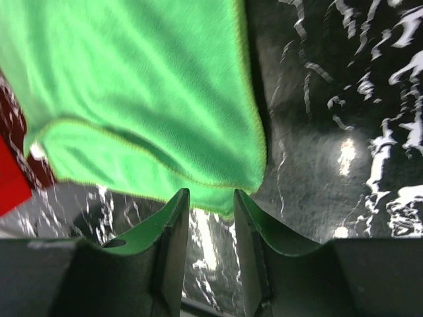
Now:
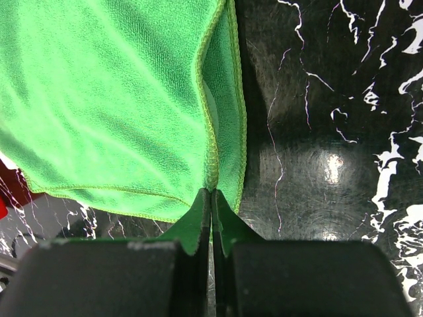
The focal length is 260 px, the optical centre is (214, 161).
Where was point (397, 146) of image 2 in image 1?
[389, 132]
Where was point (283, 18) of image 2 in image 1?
[286, 13]
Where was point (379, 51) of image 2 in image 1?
[370, 45]
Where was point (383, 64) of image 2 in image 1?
[375, 57]
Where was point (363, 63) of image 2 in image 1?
[356, 56]
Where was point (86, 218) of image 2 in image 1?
[103, 199]
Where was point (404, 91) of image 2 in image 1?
[393, 82]
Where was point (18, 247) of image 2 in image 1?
[40, 227]
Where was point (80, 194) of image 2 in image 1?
[99, 177]
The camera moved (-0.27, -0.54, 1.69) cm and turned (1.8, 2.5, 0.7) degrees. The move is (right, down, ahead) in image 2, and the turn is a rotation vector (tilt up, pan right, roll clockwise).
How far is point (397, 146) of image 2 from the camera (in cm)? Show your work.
Match in image 1: (389, 132)
Lens distortion: small
Corrected for the turn = (389, 132) rotated by (-1.8, -2.5, -0.7) degrees = (372, 139)
Disparity in x = 372 − 397 = -25 px
Pixels from centre = 372 − 214 = 158 px
Depth = (focal length × move right − pixels from centre × move ahead) / disparity = (260 × (-0.27) − 158 × 1.69) / (-25) = (-70.2 − 267.02) / (-25) = -337.22 / (-25) = 13.5 cm
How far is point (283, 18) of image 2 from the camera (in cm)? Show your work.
Match in image 1: (286, 13)
Lens distortion: small
Corrected for the turn = (286, 13) rotated by (-1.8, -2.5, -0.7) degrees = (271, 24)
Disparity in x = 271 − 283 = -12 px
Pixels from centre = 271 − 214 = 57 px
Depth = (focal length × move right − pixels from centre × move ahead) / disparity = (260 × (-0.27) − 57 × 1.69) / (-12) = (-70.2 − 96.33) / (-12) = -166.53 / (-12) = 13.9 cm
